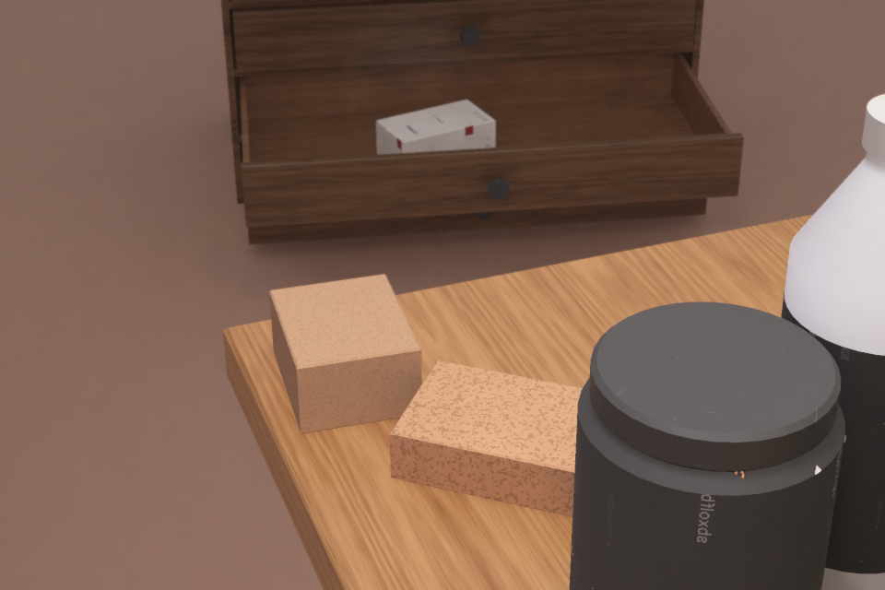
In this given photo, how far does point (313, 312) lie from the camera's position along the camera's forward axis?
71.5cm

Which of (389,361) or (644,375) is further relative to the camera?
(389,361)

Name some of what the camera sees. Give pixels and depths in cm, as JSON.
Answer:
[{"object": "box", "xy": [345, 352], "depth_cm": 68.7}]

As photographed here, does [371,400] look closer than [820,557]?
No

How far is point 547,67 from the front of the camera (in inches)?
90.72

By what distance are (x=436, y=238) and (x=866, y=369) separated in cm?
167.5

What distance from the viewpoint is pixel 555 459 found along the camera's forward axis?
64.1cm

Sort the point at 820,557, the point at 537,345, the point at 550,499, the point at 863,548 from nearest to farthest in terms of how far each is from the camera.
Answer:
the point at 820,557 → the point at 863,548 → the point at 550,499 → the point at 537,345

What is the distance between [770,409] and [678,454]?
0.03 m

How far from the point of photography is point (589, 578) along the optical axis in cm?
55.7

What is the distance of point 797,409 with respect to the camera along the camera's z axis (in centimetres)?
51.1

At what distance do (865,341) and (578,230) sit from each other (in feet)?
5.54

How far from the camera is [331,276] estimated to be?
83.88 inches

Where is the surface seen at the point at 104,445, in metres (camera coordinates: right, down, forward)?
(-0.378, 0.169, 1.815)

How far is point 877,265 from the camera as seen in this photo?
0.54 m

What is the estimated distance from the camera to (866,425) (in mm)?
562

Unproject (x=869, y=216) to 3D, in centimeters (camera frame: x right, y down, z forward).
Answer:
(14.2, -2.6, 54.0)
